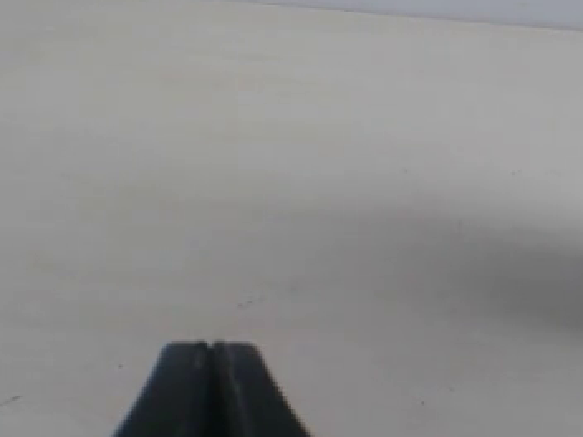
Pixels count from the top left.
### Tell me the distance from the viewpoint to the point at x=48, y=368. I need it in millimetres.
338 mm

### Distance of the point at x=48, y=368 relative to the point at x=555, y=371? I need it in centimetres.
21.8 cm

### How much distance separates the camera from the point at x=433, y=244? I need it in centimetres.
43.4 cm

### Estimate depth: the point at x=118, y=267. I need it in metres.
0.393 m

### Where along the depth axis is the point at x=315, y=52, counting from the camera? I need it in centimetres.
60.2 cm

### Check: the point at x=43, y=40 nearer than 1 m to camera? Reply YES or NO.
YES

